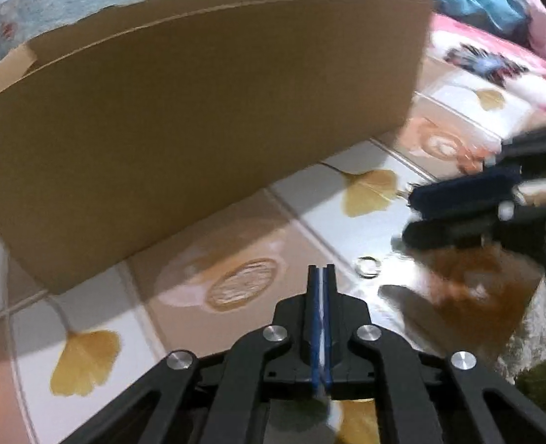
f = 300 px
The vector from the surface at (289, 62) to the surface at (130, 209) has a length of 10.7cm.
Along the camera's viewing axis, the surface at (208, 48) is 10.7cm out.
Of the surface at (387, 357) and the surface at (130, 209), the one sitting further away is the surface at (130, 209).
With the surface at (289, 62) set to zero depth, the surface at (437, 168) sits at 6.2cm.
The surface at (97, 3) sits 132.3cm from the camera.
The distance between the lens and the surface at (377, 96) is 18.9cm.
